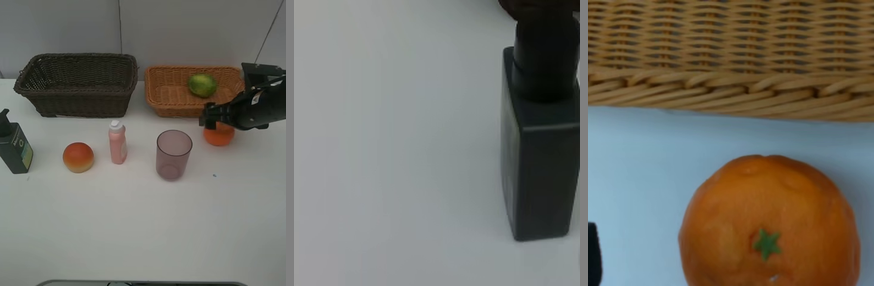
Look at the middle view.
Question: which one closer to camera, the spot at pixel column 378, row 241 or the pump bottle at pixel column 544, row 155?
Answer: The pump bottle at pixel column 544, row 155

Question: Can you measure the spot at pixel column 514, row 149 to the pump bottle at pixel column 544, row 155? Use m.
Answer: 0.016 meters

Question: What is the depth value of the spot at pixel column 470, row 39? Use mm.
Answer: 549 millimeters

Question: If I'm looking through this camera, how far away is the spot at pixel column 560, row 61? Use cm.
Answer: 32.1 centimeters

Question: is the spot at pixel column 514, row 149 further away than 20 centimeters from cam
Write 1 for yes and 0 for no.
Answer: 1

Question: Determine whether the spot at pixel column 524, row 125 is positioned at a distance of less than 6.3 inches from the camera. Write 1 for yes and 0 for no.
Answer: 0

